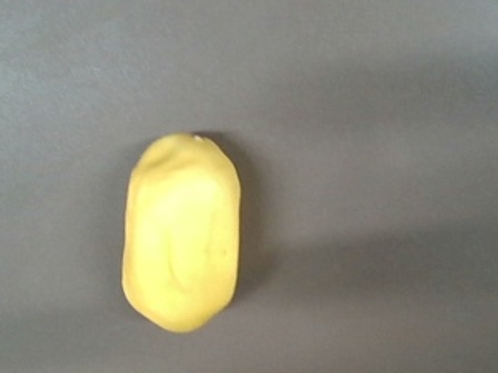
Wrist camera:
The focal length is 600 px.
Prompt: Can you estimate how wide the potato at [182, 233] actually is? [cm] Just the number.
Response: 5.0

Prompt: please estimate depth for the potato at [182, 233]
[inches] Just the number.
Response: 9.9

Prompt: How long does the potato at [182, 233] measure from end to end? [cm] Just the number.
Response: 8.8

